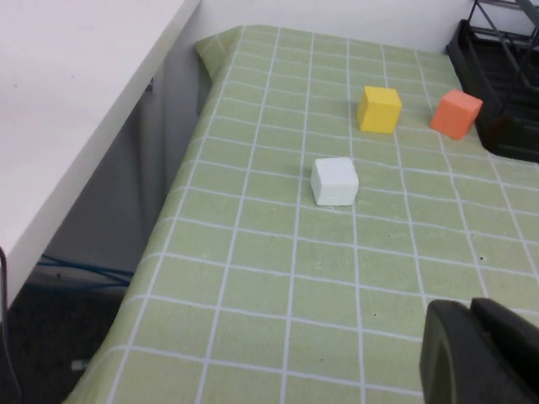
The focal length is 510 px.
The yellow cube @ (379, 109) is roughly 0.05 m across.
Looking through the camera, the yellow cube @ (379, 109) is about 0.55 m away.
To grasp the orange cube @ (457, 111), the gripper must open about 0.04 m.
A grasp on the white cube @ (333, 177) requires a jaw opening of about 0.04 m.
